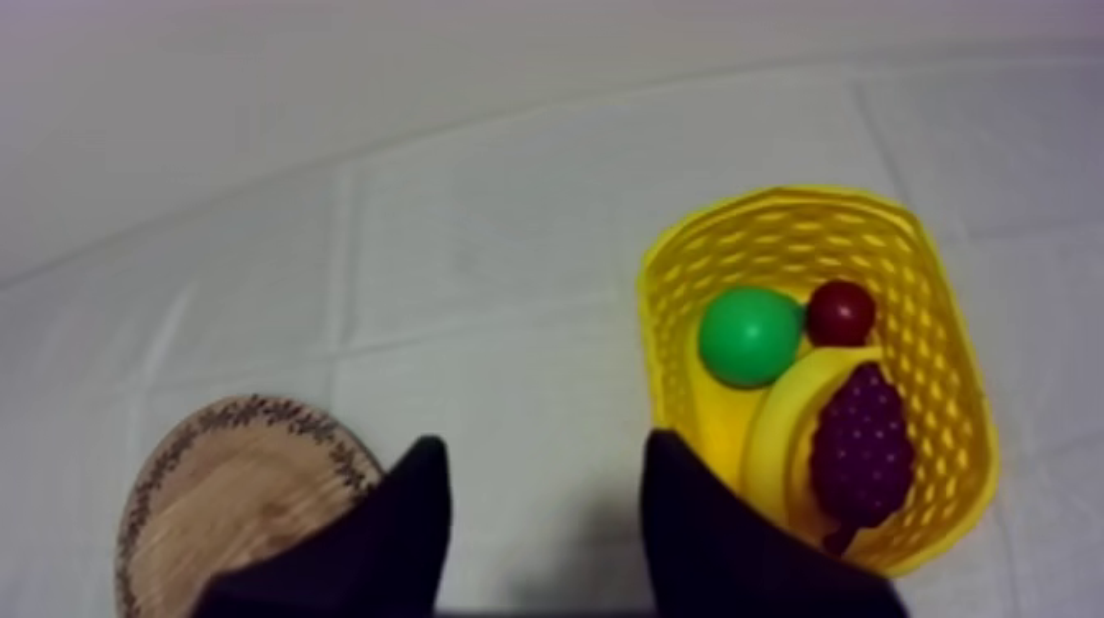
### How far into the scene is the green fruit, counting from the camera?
about 37cm

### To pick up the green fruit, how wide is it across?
about 6cm

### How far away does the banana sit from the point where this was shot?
about 37cm

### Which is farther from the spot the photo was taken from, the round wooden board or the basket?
the round wooden board

